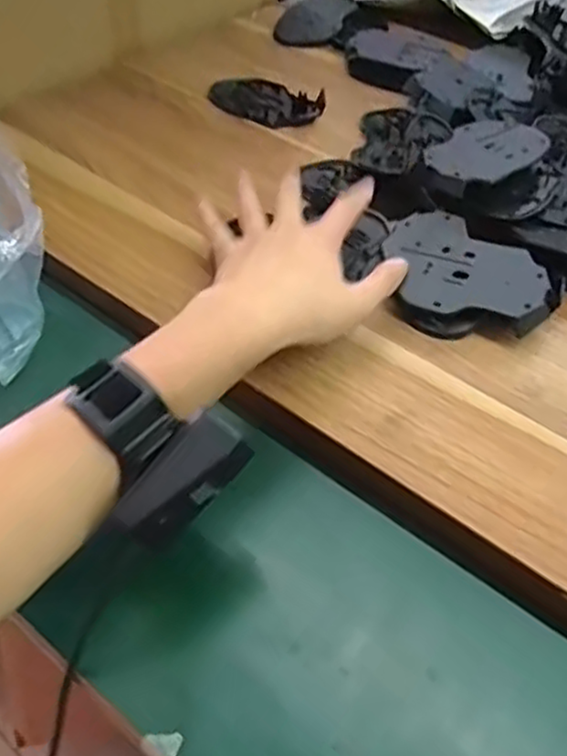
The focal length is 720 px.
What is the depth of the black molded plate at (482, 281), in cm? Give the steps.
Edge pixels: (383, 241), (543, 320)
Actual size: about 12.8 cm
Size in the image = sqrt((543 - 383)^2 + (320 - 241)^2) = 178 px
Depth = focal length * actual size / size in the image = 720 * 12.8 / 178 = 51.8 cm
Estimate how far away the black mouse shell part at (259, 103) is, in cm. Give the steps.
Edge pixels: (207, 94), (322, 114)
Actual size: about 11.5 cm
Size in the image = sqrt((322 - 207)^2 + (114 - 94)^2) = 117 px
Depth = focal length * actual size / size in the image = 720 * 11.5 / 117 = 70.8 cm
